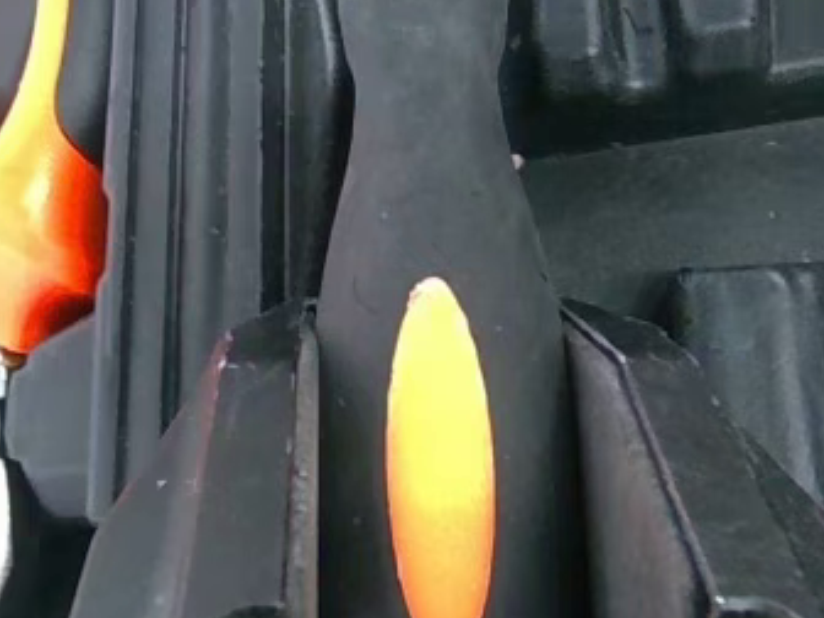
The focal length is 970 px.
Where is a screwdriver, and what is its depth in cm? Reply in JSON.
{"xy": [442, 430], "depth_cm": 7.6}
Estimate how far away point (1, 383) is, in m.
0.116
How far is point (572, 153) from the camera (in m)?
0.117
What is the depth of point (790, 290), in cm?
9.6
